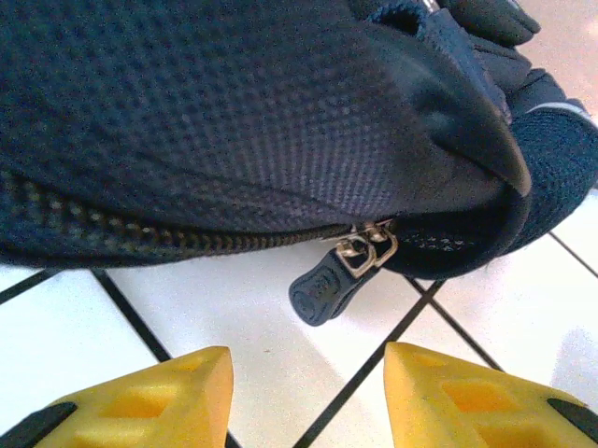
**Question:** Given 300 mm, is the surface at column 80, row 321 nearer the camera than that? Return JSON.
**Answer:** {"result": true}

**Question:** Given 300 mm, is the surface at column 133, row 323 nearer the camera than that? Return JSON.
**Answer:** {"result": true}

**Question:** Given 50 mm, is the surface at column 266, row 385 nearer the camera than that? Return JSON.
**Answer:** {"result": false}

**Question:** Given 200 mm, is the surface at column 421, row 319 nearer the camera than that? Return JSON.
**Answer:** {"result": true}

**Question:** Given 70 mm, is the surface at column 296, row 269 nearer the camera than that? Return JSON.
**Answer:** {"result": false}

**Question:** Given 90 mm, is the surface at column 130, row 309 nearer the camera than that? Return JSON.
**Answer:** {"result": false}

